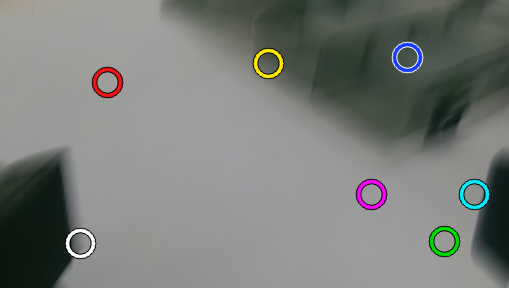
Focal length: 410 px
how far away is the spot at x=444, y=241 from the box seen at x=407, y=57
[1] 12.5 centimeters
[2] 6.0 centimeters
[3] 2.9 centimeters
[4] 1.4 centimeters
1
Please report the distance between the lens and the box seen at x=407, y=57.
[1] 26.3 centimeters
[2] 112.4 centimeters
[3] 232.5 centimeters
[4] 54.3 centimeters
1
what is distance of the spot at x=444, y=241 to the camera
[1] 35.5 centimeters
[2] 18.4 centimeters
2
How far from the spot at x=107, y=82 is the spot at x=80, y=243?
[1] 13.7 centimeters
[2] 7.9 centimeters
1
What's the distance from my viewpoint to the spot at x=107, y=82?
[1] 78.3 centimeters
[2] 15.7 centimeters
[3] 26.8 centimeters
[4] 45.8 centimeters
3
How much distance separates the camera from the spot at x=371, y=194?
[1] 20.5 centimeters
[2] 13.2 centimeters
1
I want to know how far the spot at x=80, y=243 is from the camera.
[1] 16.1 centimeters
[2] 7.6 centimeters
1
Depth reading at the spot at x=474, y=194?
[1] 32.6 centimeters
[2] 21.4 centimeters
2
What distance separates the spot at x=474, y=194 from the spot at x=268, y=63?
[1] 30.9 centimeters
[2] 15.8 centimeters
2
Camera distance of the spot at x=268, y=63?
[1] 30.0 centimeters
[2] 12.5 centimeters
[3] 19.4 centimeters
1
